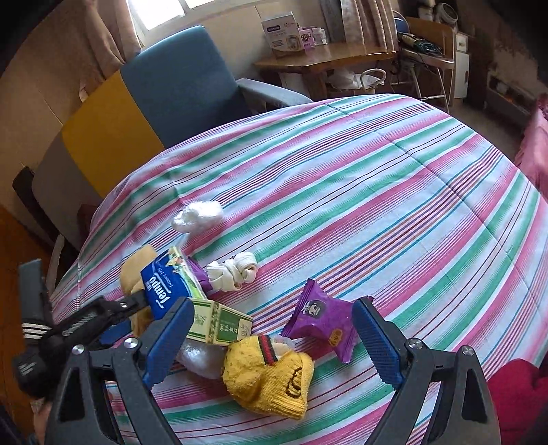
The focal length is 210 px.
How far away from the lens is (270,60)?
0.728 meters

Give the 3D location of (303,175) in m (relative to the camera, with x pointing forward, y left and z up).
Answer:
(0.272, -0.042, 0.086)

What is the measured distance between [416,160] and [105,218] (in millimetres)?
557

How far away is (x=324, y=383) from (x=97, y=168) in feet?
3.295

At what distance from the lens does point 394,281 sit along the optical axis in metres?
0.170

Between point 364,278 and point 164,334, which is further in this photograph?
point 364,278

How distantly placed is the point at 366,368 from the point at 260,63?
3.718 ft

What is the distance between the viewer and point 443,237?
17.1 cm

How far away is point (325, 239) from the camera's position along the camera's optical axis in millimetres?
216

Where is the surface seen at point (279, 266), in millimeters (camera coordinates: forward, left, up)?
(217, -8, -28)

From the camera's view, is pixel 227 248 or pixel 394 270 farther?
pixel 227 248

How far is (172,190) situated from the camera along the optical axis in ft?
1.054

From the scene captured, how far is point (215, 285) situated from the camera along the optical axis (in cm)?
20.2

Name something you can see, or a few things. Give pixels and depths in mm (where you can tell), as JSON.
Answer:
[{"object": "clear plastic bag", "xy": [200, 359]}, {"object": "crumpled white wad", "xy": [199, 214], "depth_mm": 248}, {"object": "blue chair", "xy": [185, 82], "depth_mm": 581}, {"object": "purple snack packet", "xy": [322, 318], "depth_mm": 145}, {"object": "yellow panel", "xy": [103, 137]}, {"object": "green box", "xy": [219, 325], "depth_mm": 139}]

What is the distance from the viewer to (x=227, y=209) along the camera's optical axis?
0.917 feet

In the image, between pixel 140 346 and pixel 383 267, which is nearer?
pixel 140 346

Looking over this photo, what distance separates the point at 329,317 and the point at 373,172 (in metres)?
0.196

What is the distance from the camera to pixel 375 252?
7.54 inches
